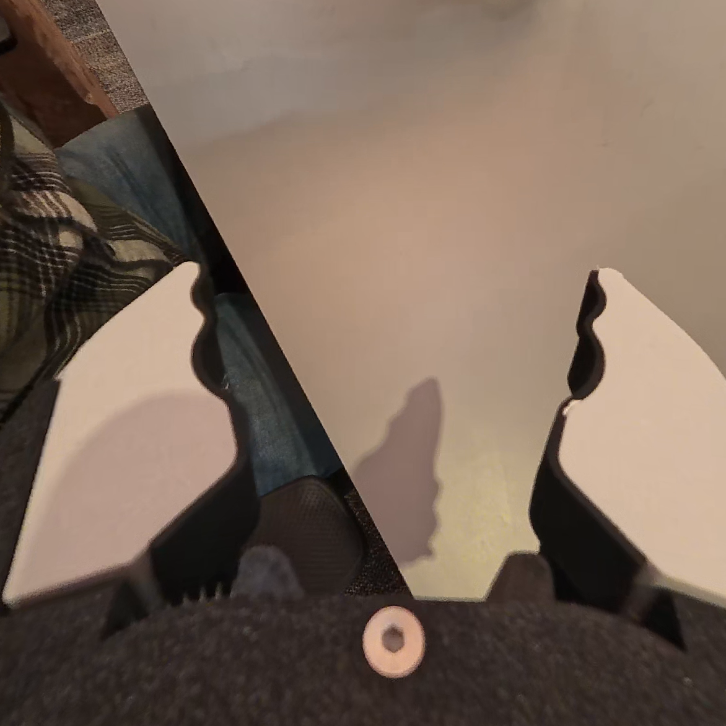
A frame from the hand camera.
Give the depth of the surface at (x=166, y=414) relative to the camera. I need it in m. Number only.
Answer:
0.083
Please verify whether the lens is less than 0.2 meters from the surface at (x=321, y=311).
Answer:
No
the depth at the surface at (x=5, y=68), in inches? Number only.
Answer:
31.9
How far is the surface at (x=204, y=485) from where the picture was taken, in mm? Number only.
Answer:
72
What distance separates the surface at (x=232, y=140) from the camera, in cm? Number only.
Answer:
35.1
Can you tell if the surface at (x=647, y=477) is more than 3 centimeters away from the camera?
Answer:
Yes
